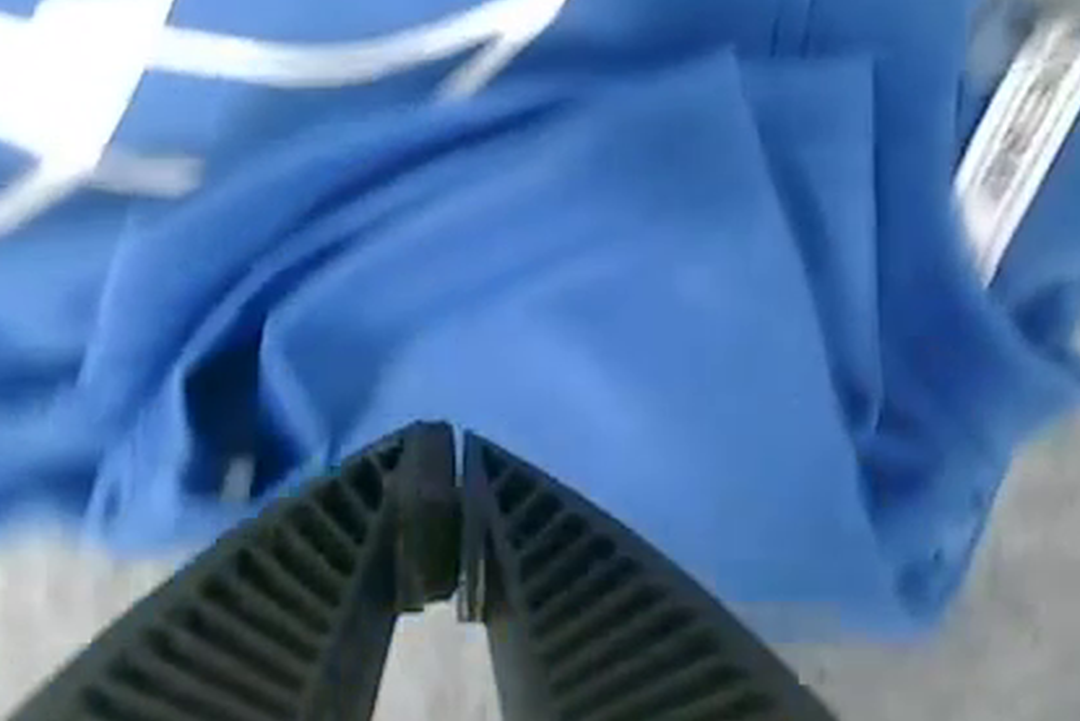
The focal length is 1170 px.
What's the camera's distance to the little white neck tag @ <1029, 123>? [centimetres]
17 cm

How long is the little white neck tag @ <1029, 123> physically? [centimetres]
3 cm

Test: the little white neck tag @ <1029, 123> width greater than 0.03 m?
no

